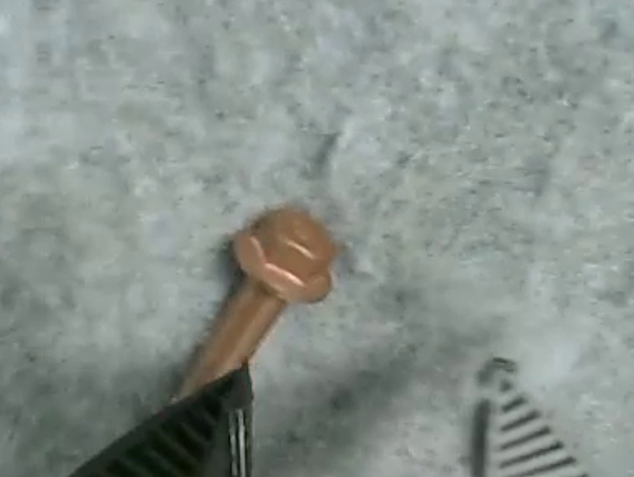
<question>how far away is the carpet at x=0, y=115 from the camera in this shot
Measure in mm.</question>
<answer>148 millimeters</answer>
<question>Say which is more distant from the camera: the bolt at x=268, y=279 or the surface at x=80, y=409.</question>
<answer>The surface at x=80, y=409</answer>
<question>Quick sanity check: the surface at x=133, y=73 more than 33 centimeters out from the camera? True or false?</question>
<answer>False</answer>
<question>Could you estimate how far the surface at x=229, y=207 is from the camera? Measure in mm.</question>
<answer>148 millimeters</answer>
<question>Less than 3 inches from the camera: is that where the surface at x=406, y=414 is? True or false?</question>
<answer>False</answer>
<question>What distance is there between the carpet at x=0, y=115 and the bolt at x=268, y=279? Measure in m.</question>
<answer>0.063 meters</answer>
